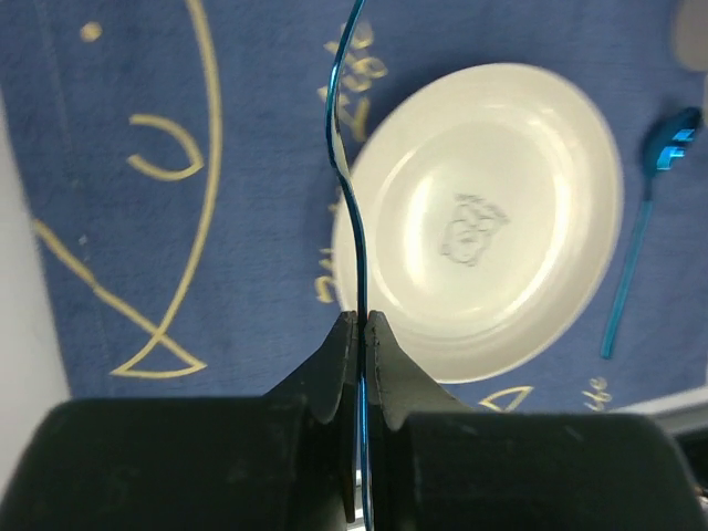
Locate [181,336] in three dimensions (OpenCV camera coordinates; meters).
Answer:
(-0.102, 0.040, 0.246)

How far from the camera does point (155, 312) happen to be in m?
0.24

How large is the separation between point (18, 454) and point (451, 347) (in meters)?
0.27

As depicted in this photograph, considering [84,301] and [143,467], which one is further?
[84,301]

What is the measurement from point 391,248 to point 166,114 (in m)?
0.14

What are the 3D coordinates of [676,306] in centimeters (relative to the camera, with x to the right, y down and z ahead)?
(28.3, 3.6, 38.2)

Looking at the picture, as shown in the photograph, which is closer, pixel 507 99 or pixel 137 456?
pixel 137 456

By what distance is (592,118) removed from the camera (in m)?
0.26

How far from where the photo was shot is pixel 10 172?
19.7 cm

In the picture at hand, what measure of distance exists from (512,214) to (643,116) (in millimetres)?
120

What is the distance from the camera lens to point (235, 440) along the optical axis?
0.03 m

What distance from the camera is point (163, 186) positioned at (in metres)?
0.22

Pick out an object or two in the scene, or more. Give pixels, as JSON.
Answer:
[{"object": "slim metallic blue fork", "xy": [352, 211]}]

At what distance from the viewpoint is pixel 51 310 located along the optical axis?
8.68 inches

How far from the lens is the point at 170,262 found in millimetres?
231

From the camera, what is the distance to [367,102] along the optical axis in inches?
9.33

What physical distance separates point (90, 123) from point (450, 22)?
0.629ft

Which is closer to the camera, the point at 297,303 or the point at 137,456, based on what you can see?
the point at 137,456
